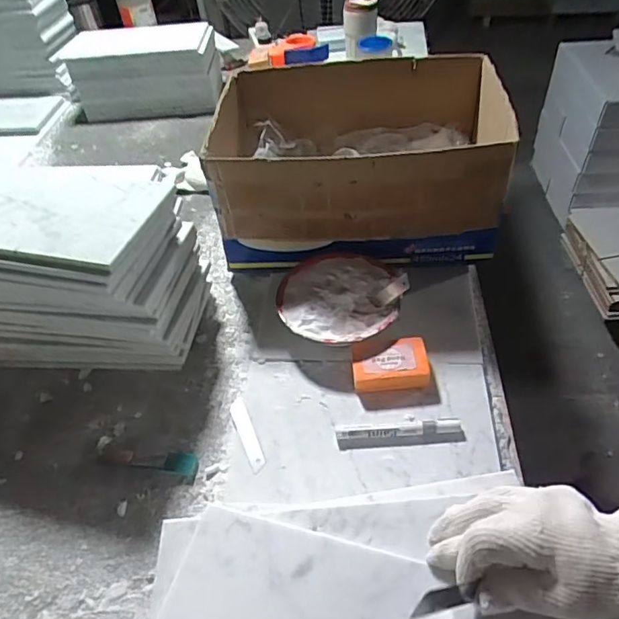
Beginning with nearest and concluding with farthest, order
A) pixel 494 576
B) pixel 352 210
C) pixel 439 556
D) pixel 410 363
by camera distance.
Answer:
pixel 494 576
pixel 439 556
pixel 410 363
pixel 352 210

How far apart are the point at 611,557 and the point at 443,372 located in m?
0.336

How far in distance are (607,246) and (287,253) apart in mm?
1294

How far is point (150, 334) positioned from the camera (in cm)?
63.8

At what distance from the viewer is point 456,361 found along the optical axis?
26.34 inches

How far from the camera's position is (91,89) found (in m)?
1.287

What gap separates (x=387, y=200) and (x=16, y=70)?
120.9 centimetres

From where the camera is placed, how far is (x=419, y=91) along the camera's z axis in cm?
90.6

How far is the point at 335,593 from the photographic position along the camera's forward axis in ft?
1.286

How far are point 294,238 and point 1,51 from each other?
111.9 centimetres

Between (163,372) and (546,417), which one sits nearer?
(163,372)

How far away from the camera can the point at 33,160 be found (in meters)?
1.197

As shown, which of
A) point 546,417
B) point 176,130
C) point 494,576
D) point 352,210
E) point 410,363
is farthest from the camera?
point 546,417

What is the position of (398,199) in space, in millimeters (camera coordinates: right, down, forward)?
(117, -145, 687)

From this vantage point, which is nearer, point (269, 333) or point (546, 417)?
point (269, 333)

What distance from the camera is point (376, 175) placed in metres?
0.659

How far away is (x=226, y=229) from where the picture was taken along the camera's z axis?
2.471 feet

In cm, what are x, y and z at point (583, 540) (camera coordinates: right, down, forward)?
(18.0, 15.1, 33.8)

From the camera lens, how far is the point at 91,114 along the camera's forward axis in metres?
1.314

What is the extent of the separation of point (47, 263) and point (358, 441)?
0.395 meters

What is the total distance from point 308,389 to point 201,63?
2.900 feet

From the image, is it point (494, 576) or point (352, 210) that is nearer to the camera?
point (494, 576)

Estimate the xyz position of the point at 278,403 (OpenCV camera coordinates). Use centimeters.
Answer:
(-3.8, 11.7, 65.1)
